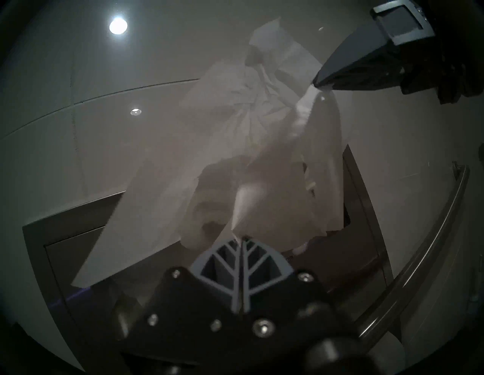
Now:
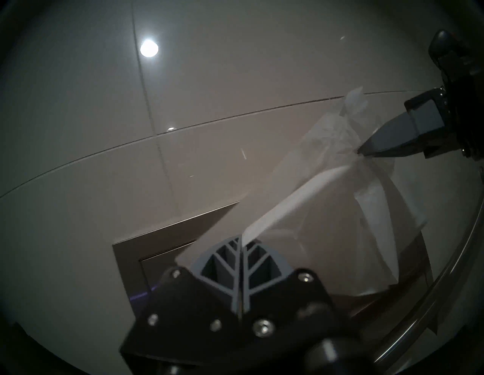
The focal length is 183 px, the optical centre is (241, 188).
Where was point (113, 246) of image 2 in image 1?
[23, 228]
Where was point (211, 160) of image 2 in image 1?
[129, 132]
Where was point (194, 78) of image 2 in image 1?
[126, 43]
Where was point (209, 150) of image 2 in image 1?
[128, 120]
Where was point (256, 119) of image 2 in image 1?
[191, 87]
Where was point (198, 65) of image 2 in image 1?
[134, 30]
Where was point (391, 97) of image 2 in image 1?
hidden
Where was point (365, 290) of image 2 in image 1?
hidden
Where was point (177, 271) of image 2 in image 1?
on the gripper
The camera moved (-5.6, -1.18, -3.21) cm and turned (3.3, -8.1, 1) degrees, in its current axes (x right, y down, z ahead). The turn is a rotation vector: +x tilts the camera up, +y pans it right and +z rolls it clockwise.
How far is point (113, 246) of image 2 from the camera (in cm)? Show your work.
Same point in image 1: (23, 228)
Lens distortion: too large to triangulate
Depth by eye ≈ 18.6 cm
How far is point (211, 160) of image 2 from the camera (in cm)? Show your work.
Same point in image 1: (129, 132)
Lens distortion: too large to triangulate
Depth by eye ≈ 23.9 cm
